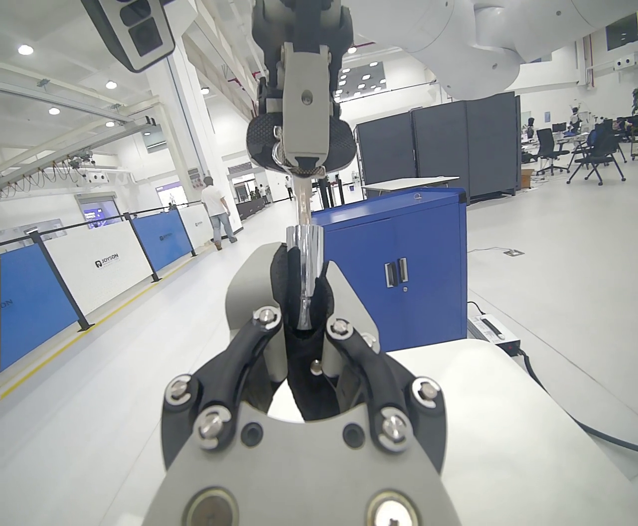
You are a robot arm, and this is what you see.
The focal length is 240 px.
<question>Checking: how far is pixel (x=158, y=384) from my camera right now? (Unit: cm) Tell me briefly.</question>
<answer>The distance between the lens and pixel (x=158, y=384) is 147.7cm.</answer>
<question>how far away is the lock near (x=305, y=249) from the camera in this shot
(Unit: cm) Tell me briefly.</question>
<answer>The lock near (x=305, y=249) appears at a camera distance of 11.4cm.</answer>
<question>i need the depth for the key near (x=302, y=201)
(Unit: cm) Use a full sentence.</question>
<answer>The picture puts the key near (x=302, y=201) at a depth of 12.4cm.</answer>
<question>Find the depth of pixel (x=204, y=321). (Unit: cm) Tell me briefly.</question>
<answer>Looking through the camera, pixel (x=204, y=321) is about 218.8cm away.</answer>
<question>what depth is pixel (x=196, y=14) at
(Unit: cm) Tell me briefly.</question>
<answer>In camera coordinates, pixel (x=196, y=14) has a depth of 399.9cm.</answer>
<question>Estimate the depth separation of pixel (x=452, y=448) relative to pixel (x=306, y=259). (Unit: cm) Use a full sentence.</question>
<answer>How much farther pixel (x=452, y=448) is than pixel (x=306, y=259) from the camera: 18.7cm.</answer>
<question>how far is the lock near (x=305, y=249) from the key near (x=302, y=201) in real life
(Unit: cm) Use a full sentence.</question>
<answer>The Euclidean distance from the key near (x=302, y=201) to the lock near (x=305, y=249) measures 2.8cm.</answer>
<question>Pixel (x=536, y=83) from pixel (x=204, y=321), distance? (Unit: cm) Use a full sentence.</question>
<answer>The vector from pixel (x=536, y=83) to pixel (x=204, y=321) has a length of 852.5cm.</answer>
